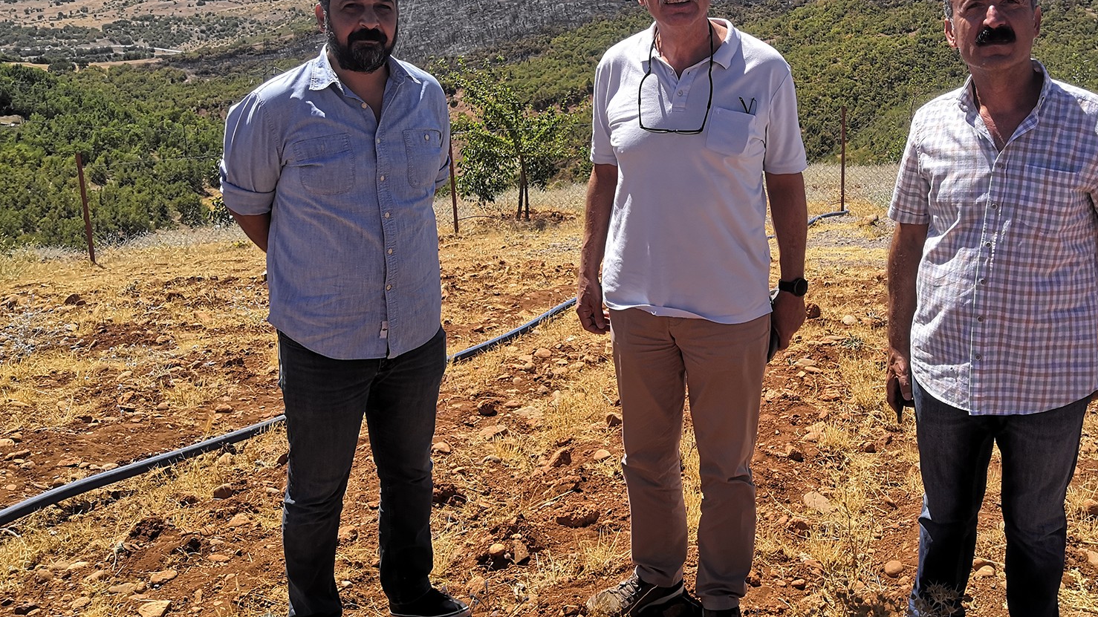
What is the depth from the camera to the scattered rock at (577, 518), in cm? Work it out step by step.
Opposite edges: (555, 519), (599, 516)
Physical size across the line of sight ≈ 17.4 cm
Apparent size = √((599 - 555)² + (519 - 516)²) = 44 px
Focal length ≈ 840 px
Distance = focal length × physical size / apparent size = 840 × 17.4 / 44 = 332.2 cm
